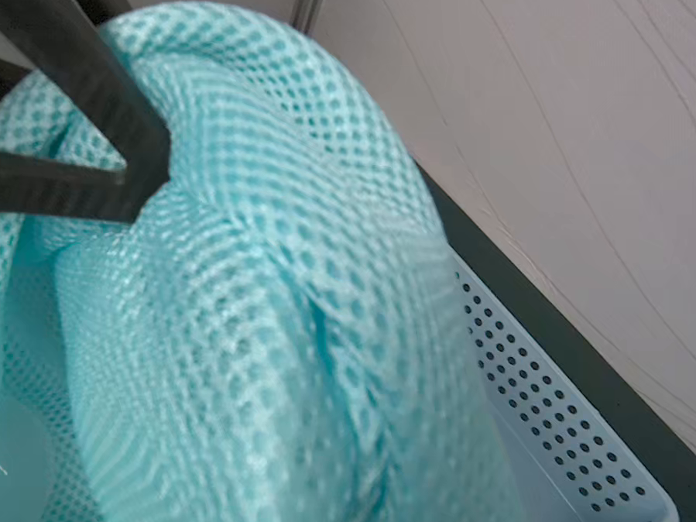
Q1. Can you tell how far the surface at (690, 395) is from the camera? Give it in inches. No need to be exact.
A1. I'd estimate 22 inches.

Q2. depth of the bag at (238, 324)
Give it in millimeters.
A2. 84 millimeters.

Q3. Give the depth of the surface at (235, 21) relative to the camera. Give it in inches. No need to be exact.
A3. Approximately 5 inches.

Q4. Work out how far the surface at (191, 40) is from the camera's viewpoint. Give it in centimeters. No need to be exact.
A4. The camera is 12 centimeters from the surface at (191, 40).

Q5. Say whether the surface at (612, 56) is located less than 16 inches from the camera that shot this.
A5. No.

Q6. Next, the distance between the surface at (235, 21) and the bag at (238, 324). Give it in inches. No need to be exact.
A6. The distance is about 3 inches.

